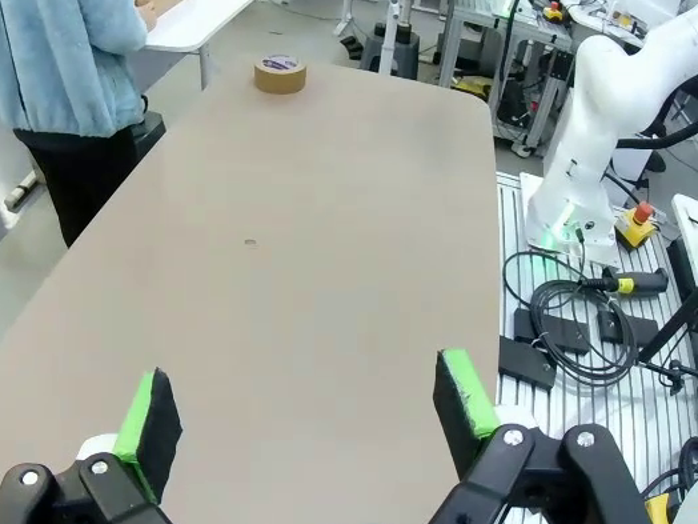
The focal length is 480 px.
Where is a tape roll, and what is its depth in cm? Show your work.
Pixel: (279, 74)
Edges: (255, 74), (305, 74)
Size in pixels = 305 - 255 = 50 px
Actual size ≈ 10.2 cm
Distance = focal length * actual size / size in pixels = 480 * 10.2 / 50 = 97.9 cm
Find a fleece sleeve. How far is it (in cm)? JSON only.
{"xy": [116, 27], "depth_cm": 82.3}
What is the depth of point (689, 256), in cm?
77.2
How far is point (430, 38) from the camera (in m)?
3.09
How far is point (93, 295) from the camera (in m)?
0.59
